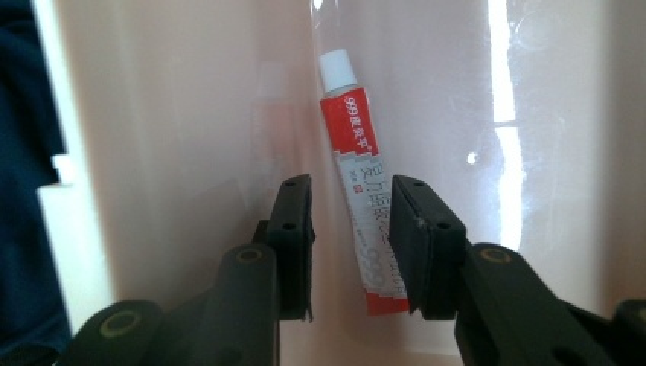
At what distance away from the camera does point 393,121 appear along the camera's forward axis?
157 millimetres

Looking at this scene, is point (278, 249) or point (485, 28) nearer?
point (278, 249)

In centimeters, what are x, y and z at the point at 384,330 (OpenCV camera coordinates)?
(3.4, 8.0, 17.9)

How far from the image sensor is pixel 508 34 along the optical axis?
0.457 feet

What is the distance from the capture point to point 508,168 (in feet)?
0.489

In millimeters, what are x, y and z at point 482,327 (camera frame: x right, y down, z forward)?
(29, 27, 60)

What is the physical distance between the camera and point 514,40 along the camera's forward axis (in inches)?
5.48

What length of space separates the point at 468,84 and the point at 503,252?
0.098 meters

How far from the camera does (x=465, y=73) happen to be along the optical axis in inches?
5.75

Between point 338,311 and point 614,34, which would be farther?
point 338,311

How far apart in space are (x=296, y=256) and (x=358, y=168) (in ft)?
0.261

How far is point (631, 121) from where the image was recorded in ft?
0.440

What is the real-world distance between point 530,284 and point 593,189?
11.4 cm

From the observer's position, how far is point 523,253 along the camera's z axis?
0.154 m

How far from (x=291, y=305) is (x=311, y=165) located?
0.092 m

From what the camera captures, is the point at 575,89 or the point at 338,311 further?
the point at 338,311

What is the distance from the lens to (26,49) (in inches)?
9.56

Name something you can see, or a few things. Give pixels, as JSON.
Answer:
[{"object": "box floor", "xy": [189, 115]}]
